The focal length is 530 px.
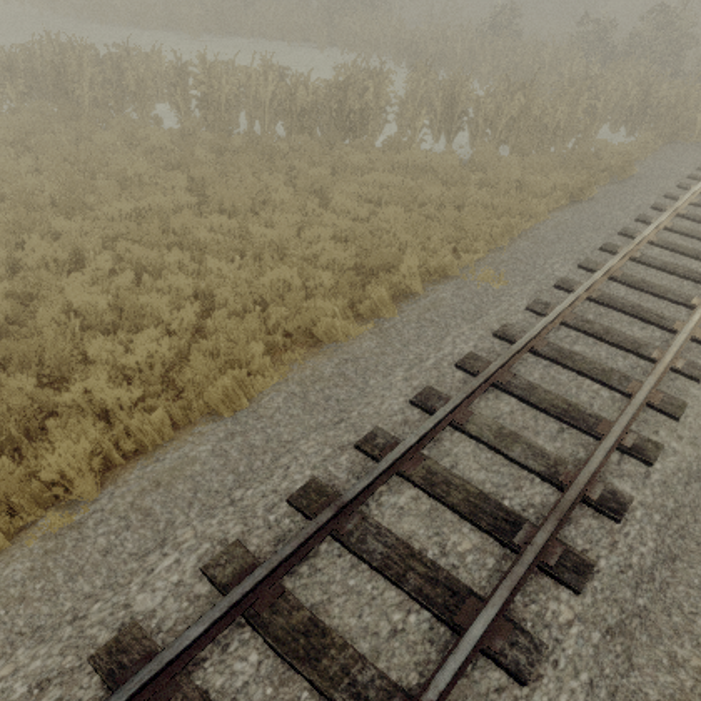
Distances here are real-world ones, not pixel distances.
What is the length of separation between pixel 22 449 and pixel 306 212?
796 centimetres

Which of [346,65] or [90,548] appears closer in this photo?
[90,548]

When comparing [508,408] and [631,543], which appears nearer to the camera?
[631,543]

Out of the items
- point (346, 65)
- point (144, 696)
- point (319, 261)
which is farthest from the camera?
point (346, 65)

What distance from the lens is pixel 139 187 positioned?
478 inches

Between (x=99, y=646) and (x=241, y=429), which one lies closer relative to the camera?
(x=99, y=646)

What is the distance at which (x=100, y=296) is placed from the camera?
26.1 ft

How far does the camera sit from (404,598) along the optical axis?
4284mm

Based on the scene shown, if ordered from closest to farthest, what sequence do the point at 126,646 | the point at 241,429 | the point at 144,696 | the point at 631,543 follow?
1. the point at 144,696
2. the point at 126,646
3. the point at 631,543
4. the point at 241,429

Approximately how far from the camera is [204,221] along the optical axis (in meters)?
10.7

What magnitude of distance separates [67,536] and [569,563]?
14.9 ft

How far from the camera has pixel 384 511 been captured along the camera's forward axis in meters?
5.01

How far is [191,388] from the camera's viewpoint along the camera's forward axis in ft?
22.5

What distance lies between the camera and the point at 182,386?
6.64m

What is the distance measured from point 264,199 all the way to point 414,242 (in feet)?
13.3

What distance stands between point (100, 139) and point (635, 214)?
519 inches

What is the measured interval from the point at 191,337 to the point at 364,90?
1221 centimetres

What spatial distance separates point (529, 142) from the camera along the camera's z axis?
16.9 metres

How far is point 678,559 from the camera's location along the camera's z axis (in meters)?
5.08

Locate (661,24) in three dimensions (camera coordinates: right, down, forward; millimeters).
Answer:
(13697, -14225, 26334)

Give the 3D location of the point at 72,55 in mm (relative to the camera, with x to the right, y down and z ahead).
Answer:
(-7919, -8237, 15831)

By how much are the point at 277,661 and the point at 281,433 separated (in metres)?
2.62

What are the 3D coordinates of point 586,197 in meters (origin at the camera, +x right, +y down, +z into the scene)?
(5.59, -3.55, 13.59)
